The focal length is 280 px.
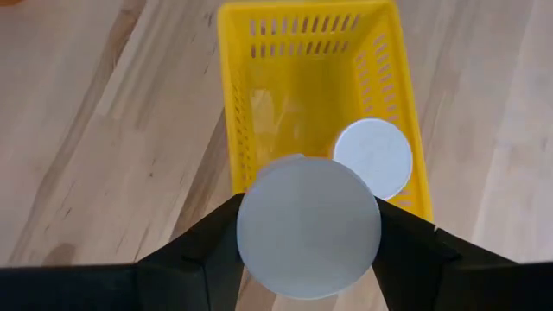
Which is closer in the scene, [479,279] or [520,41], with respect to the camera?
[479,279]

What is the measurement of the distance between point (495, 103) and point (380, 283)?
8.97 inches

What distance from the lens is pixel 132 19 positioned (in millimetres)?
213

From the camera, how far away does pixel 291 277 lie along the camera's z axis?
0.079 m

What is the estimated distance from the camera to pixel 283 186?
7.8 cm

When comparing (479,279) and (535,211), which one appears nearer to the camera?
(479,279)

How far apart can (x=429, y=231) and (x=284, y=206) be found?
3.9cm

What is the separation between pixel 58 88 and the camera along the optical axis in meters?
0.203

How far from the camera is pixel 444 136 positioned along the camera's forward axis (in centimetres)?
22.8

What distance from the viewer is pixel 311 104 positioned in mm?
219

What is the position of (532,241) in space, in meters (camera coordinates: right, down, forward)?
(0.204, 0.070, 0.226)

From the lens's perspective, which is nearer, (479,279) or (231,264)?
(479,279)

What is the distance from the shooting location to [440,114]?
0.754 ft

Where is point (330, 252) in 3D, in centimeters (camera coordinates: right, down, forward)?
(1.4, 2.8, 8.0)

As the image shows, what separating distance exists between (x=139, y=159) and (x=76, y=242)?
0.071 meters

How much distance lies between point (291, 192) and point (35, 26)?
250mm

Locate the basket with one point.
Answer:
[308,60]

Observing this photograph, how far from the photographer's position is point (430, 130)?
0.748 feet
